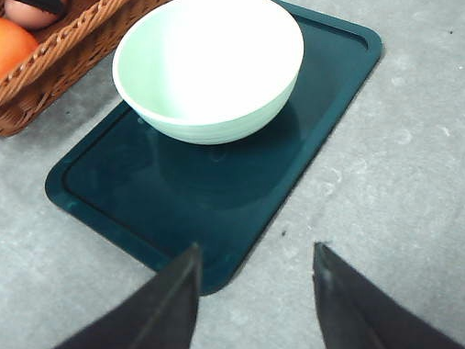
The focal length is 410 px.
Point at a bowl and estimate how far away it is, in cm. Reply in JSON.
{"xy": [205, 67], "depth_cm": 34.6}
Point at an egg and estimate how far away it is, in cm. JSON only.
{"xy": [32, 18], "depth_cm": 39.1}
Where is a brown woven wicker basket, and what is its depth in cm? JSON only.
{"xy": [75, 43], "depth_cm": 32.4}
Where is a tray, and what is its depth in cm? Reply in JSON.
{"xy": [159, 195], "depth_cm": 29.9}
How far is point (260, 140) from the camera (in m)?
0.318
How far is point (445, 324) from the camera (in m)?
0.238
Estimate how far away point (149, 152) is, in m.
0.321
